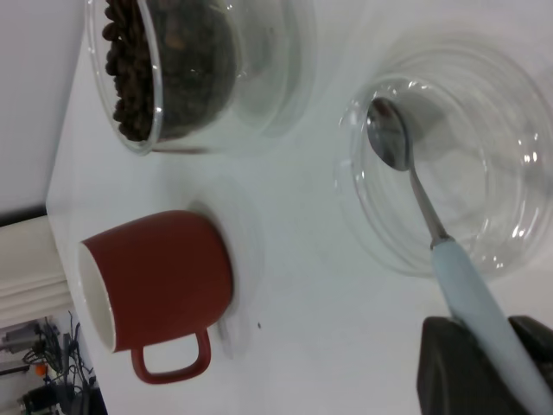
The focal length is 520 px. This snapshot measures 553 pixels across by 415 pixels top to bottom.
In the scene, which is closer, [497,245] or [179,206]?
[497,245]

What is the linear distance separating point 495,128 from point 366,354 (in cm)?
13.7

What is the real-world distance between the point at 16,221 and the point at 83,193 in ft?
1.312

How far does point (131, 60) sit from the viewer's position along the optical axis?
24.7 centimetres

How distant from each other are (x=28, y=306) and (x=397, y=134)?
906 mm

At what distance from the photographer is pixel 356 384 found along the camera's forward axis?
0.280 m

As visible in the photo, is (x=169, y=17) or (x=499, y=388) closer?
(x=499, y=388)

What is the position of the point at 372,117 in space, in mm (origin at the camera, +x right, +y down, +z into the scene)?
(41, -39, 214)

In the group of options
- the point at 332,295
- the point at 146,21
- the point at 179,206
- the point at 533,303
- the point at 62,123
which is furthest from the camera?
the point at 62,123

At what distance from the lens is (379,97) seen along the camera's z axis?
0.712ft

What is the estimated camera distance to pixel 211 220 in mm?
384

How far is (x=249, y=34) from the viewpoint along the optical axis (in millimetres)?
253

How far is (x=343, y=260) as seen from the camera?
0.869 ft

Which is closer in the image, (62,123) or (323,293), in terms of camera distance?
(323,293)

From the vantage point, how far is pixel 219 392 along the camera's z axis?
447 millimetres

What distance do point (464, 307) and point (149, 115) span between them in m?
0.173

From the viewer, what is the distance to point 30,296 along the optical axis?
37.14 inches

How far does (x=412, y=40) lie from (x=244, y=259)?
196mm

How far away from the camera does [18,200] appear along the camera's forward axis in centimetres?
92.3

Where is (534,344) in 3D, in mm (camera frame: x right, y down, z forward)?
(54, 27, 108)

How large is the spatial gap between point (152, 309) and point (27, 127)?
1.550 ft

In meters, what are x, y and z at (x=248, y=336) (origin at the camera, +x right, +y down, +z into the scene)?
(-0.017, 0.089, 0.376)

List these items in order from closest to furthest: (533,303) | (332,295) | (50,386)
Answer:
1. (533,303)
2. (332,295)
3. (50,386)
